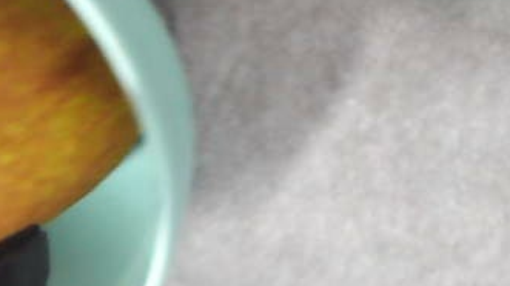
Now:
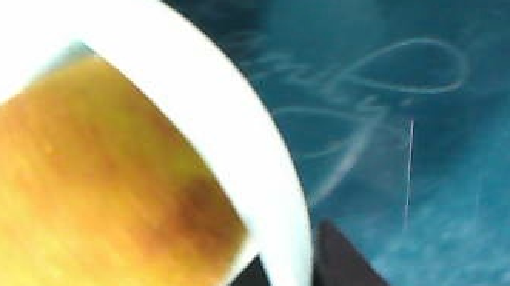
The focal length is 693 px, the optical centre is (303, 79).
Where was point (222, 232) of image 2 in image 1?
moved
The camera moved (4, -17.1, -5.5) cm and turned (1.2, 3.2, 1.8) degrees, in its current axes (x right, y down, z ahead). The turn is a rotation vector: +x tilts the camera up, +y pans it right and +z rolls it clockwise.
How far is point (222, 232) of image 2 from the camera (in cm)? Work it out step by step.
In image 1: it moved, so can't triangulate
Estimated depth: about 13.0 cm
